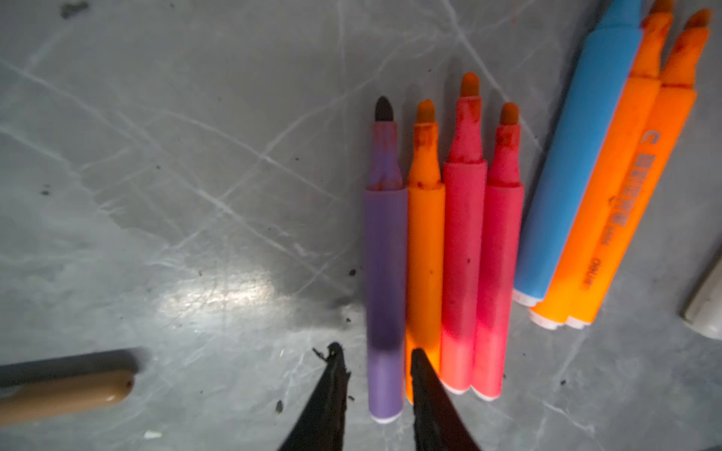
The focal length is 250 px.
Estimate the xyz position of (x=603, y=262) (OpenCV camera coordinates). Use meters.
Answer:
(0.093, 0.017, 0.105)

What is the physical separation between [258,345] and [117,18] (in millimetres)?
106

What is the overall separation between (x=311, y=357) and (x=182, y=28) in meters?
0.116

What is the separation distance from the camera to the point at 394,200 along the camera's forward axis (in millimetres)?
81

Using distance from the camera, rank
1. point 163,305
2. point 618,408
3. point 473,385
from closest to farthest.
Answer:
point 163,305 < point 473,385 < point 618,408

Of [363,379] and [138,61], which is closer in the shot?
[138,61]

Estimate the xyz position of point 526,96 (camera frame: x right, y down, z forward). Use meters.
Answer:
(0.055, -0.042, 0.094)

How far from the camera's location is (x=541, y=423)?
157 mm

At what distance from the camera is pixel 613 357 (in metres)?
0.152

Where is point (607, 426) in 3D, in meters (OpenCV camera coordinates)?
(0.157, 0.135, 0.174)

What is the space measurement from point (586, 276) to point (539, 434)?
0.120m

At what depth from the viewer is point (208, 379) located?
0.102 meters

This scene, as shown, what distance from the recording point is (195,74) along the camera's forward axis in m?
0.073

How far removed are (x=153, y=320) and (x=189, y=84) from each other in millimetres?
78

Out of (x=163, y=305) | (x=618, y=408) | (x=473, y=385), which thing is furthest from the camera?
(x=618, y=408)

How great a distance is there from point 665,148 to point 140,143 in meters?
0.180

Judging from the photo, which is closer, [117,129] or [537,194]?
[117,129]

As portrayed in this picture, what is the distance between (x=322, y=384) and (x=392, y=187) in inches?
2.33

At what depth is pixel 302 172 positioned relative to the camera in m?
0.087

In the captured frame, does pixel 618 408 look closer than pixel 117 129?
No

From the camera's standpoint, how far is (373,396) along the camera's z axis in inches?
4.07

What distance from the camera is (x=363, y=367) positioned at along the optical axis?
0.383 feet

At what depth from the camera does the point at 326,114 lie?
0.083 metres
